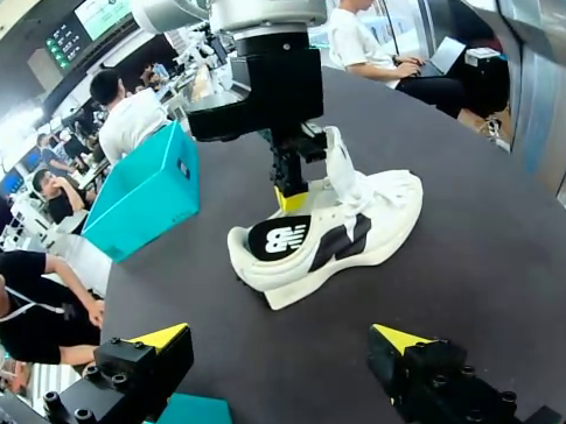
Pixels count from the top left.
By my estimate, the surface at [304, 369] is ten inches from the camera.
By my estimate, the surface at [399, 142] is eighteen inches from the camera.
By my estimate, the surface at [351, 188] is eleven inches from the camera.
By my estimate, the surface at [256, 40] is six inches from the camera.
By my estimate, the surface at [283, 302] is thirteen inches from the camera.
